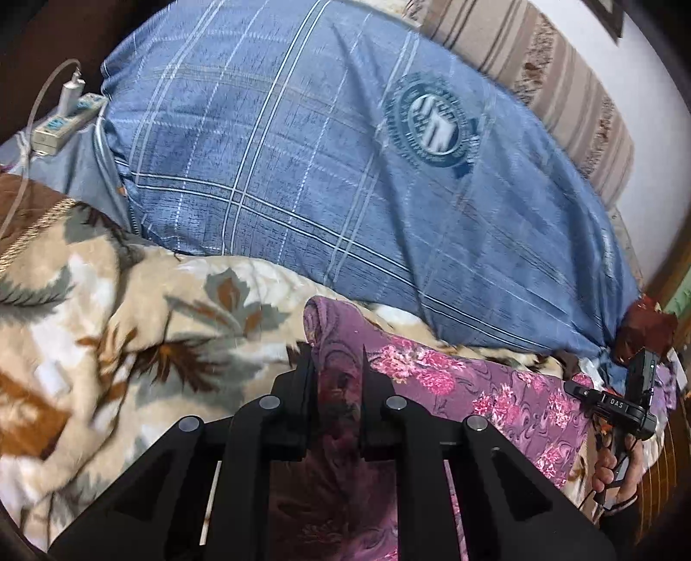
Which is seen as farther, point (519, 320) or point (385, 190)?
point (519, 320)

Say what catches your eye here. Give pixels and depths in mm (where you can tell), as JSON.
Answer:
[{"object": "beige leaf-patterned blanket", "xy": [108, 311], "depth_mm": 182}, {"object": "striped cushion", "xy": [540, 86]}, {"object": "charger", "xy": [65, 121]}, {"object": "big blue plaid pillow", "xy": [367, 173], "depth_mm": 315}]

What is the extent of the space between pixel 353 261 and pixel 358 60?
11.02 inches

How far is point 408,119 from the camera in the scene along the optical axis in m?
0.29

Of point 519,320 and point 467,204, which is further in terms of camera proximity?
point 519,320

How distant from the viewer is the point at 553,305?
420mm

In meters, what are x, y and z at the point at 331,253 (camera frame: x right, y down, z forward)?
(-0.004, -0.039, 0.346)

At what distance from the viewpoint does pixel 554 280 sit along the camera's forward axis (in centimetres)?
40.5

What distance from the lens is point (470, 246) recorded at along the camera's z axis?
366 millimetres

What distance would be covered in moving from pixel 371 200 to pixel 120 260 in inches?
12.16

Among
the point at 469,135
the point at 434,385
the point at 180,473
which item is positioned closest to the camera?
the point at 180,473

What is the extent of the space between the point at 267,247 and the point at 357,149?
0.17 metres

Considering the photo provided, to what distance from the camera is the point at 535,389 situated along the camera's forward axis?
0.554 feet

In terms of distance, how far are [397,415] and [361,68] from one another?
37.2 cm

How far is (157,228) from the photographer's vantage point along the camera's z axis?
0.29 meters

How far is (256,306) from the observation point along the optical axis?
290mm

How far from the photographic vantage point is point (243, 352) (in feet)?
0.83

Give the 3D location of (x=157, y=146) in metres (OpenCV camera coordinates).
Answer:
(-0.222, -0.172, 0.248)
